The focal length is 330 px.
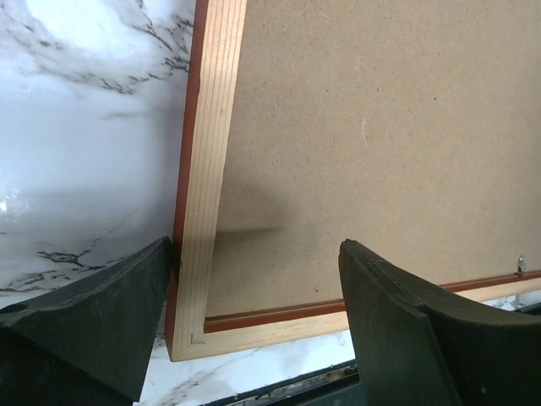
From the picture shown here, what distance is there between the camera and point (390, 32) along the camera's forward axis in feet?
0.560

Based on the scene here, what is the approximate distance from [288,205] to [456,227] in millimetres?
152

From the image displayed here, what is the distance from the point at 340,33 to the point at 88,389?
16.8 cm

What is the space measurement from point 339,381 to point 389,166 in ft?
0.551

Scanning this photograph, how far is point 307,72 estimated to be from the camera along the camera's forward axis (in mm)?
156

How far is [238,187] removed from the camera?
15.7cm

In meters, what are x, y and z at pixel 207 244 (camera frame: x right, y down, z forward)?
(-0.028, 0.016, 0.144)

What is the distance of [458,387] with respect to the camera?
61mm

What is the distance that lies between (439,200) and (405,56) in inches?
4.04

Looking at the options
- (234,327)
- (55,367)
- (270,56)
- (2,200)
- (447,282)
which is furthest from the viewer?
(447,282)

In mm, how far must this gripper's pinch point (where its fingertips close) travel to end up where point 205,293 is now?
32

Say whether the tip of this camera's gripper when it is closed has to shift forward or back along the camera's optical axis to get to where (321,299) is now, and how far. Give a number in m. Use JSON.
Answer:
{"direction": "forward", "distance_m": 0.054}

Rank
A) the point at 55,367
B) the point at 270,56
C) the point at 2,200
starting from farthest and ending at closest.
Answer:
1. the point at 270,56
2. the point at 2,200
3. the point at 55,367

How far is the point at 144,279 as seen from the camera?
112mm

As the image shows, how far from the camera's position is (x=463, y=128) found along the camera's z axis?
0.722 feet

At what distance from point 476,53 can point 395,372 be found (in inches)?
8.16

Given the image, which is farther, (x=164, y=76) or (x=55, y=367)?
(x=164, y=76)

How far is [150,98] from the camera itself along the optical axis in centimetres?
13.1

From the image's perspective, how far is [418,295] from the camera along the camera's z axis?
3.27 inches

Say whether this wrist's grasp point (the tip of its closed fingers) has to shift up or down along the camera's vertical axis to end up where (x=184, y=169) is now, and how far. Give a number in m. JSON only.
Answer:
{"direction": "up", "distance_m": 0.034}

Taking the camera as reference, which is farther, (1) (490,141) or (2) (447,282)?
(2) (447,282)

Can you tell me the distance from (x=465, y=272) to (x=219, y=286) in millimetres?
216

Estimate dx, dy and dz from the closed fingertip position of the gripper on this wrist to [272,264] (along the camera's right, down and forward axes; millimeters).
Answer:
(6, 12, 30)

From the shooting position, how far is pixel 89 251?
138mm

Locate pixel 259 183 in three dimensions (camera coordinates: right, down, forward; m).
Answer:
(-0.007, -0.012, 0.161)

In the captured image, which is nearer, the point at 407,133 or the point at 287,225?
the point at 287,225

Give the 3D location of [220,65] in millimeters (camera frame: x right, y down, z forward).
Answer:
(-20, -54, 125)
